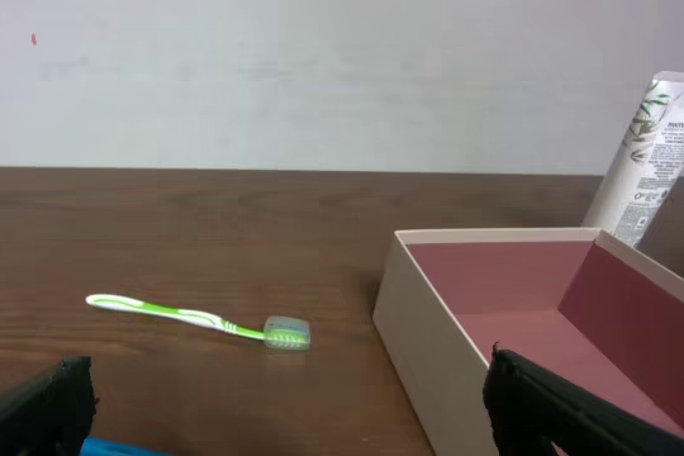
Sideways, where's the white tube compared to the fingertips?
Maybe 0.324m to the right.

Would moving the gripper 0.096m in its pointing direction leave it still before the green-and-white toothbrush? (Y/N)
Y

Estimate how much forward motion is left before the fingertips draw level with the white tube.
About 0.280m along the axis.

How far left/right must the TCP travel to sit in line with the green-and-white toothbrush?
Estimate: 0.004m to the right.

